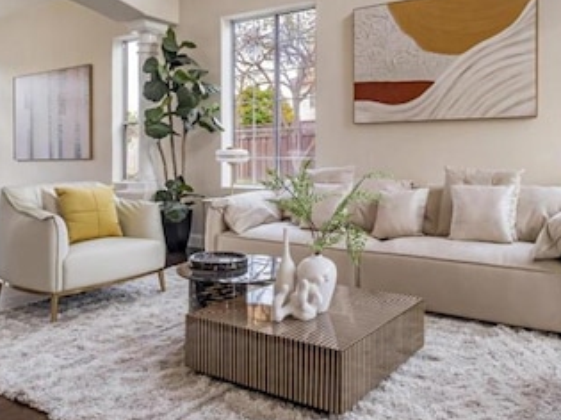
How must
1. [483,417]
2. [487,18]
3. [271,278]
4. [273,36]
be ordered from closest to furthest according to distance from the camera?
1. [483,417]
2. [271,278]
3. [487,18]
4. [273,36]

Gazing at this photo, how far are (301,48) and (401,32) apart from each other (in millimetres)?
1174

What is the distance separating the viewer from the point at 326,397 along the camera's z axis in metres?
2.15

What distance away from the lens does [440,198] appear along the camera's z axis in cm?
389

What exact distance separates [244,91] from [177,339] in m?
3.33

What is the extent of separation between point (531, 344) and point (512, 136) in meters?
1.75

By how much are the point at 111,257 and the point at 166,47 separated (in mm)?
2841

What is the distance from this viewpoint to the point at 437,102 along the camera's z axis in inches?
168

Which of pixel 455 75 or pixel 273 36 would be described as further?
pixel 273 36

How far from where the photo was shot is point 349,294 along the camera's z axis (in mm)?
2794

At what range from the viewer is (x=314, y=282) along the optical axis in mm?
2435

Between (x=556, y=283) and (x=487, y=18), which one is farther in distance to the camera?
(x=487, y=18)

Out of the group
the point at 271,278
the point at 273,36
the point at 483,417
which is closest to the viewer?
the point at 483,417

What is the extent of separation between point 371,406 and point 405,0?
3.38m

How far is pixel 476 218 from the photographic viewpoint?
11.4 feet

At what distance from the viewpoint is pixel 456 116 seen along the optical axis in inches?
165

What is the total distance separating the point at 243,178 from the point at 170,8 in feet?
6.83

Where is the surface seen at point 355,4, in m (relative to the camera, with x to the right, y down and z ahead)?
(0.68, -1.86, 4.64)

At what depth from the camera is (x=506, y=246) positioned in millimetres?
3321

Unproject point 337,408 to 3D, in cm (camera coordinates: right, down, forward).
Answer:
(23, 74, 214)

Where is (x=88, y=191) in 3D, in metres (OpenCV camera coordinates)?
(-1.31, -0.15, 3.85)

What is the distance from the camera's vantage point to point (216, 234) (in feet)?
14.4
